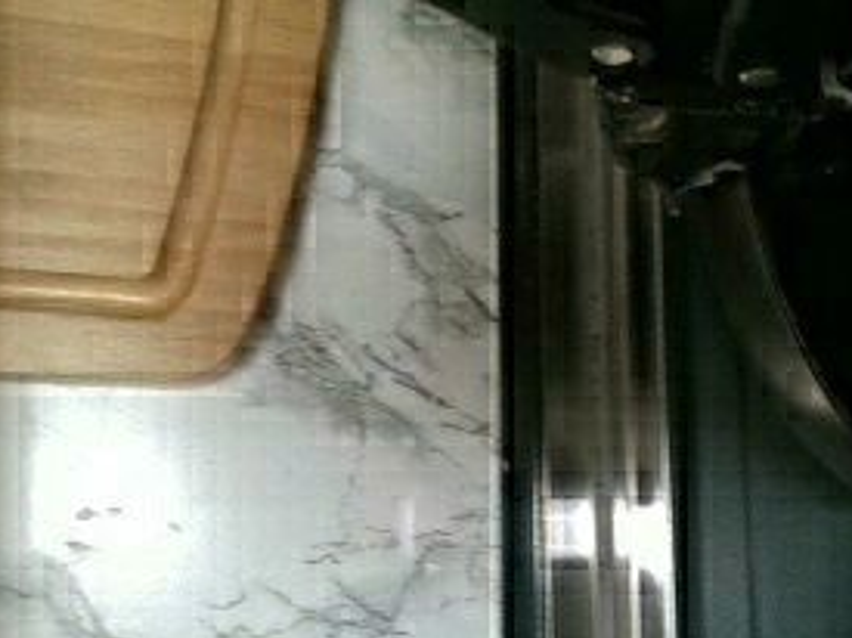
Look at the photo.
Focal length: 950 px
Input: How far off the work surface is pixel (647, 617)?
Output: 0.048 meters
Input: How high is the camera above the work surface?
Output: 0.255 meters
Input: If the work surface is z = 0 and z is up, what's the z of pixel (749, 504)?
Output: 0.038 meters
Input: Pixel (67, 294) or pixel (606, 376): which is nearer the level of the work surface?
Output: pixel (67, 294)
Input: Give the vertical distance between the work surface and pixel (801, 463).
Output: 0.038 meters
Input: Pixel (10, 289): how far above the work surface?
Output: 0.016 meters
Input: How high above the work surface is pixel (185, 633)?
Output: 0.000 meters
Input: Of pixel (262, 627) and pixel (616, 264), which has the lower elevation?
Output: pixel (262, 627)
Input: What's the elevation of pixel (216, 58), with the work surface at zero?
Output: 0.017 meters
